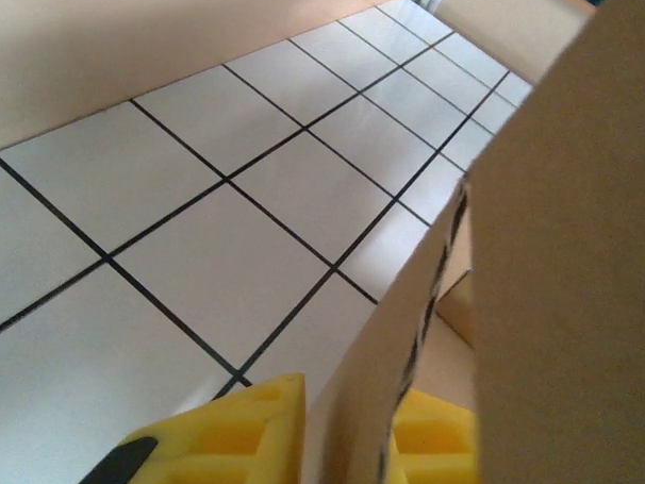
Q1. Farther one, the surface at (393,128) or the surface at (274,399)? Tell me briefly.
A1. The surface at (393,128) is the farther one.

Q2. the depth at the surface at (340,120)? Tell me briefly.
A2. Somewhere near 39.1 cm.

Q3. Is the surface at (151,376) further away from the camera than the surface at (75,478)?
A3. Yes.

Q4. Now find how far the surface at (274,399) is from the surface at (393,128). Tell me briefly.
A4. It's about 37.5 cm.

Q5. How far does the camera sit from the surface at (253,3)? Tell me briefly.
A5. Maybe 35.7 cm.

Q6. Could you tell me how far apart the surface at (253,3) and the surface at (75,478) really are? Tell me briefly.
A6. Somewhere around 35.7 cm.

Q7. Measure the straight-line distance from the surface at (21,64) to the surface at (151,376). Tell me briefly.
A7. About 18.4 cm, straight-line.

